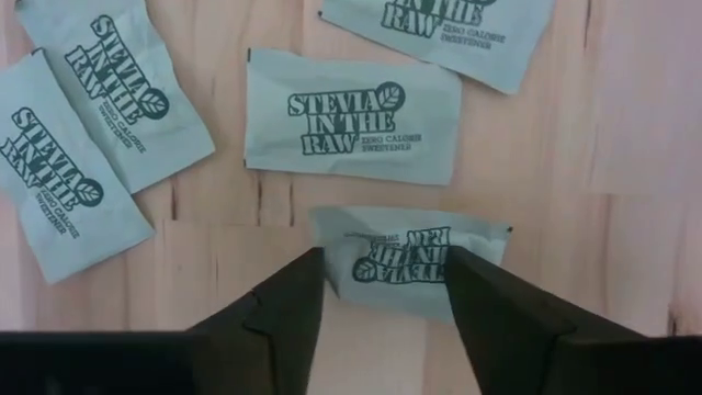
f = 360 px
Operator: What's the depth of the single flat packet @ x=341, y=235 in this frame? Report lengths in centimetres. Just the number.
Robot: 10.6
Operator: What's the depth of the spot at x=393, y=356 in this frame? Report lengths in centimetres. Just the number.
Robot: 11.2
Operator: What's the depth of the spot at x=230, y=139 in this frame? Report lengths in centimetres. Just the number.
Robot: 10.3
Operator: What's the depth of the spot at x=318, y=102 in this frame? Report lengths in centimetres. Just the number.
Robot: 10.1
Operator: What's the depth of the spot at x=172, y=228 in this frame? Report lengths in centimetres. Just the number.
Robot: 10.8
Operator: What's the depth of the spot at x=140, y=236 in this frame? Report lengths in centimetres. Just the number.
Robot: 10.8
